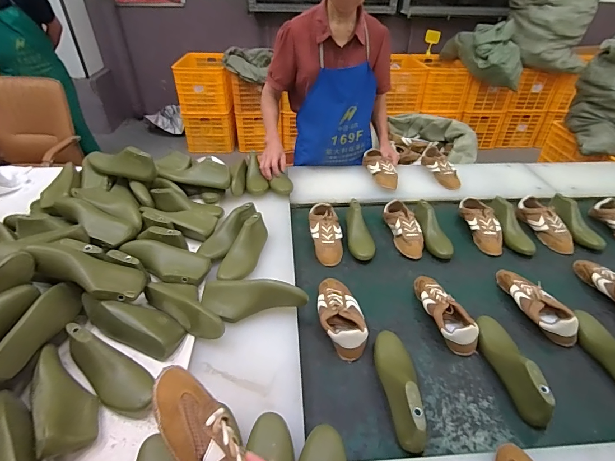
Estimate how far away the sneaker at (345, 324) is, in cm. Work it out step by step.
Edge pixels: (322, 280), (360, 357)
Real size parallel to the image plane ~ 21.0 cm
Apparent size = sqrt((360 - 322)**2 + (357 - 280)**2) = 86 px
Focal length ~ 360 px
Depth = focal length * real size / apparent size = 360 * 21.0 / 86 = 87.9 cm
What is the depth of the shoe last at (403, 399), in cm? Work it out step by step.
Edge pixels: (384, 330), (421, 453)
Real size parallel to the image plane ~ 26.2 cm
Apparent size = sqrt((421 - 384)**2 + (453 - 330)**2) = 128 px
Depth = focal length * real size / apparent size = 360 * 26.2 / 128 = 73.7 cm
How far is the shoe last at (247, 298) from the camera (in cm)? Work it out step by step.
Edge pixels: (200, 301), (308, 299)
Real size parallel to the image plane ~ 25.3 cm
Apparent size = sqrt((308 - 200)**2 + (301 - 299)**2) = 108 px
Depth = focal length * real size / apparent size = 360 * 25.3 / 108 = 84.3 cm
